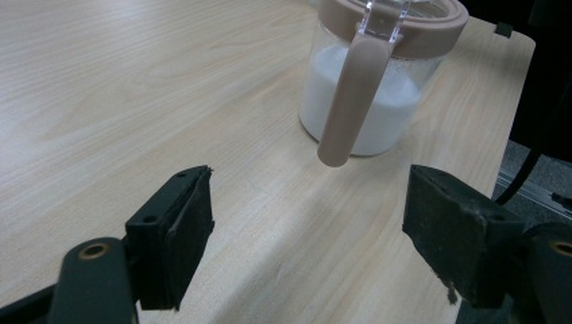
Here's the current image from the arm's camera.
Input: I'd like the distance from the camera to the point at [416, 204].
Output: Close to 9.5 cm.
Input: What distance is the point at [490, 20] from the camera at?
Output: The depth is 42.2 cm.
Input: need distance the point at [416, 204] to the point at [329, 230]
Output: My estimate is 7.6 cm.
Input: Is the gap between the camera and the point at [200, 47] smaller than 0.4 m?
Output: yes
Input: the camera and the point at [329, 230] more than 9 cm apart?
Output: yes
